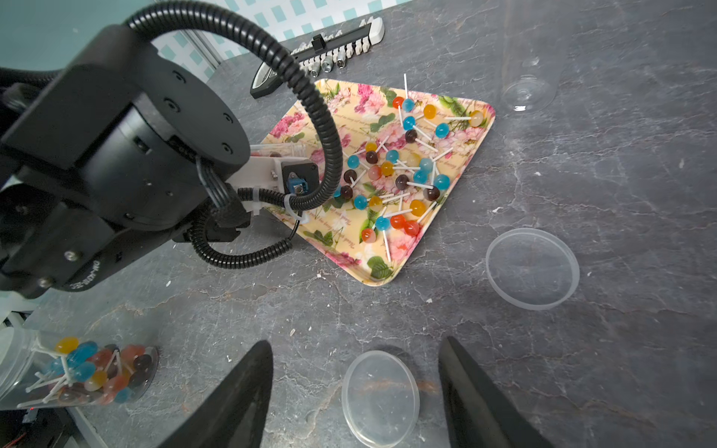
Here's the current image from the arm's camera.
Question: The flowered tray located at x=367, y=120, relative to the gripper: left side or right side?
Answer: right

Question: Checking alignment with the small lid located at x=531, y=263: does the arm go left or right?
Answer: right

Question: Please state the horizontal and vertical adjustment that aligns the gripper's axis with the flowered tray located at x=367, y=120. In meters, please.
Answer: 0.016 meters to the right; 0.046 meters up

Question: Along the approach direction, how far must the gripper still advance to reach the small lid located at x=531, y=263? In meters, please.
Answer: 0.093 meters

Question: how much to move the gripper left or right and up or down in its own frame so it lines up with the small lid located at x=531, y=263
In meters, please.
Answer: 0.134 meters to the right; 0.026 meters down

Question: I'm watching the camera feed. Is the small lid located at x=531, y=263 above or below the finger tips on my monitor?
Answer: above

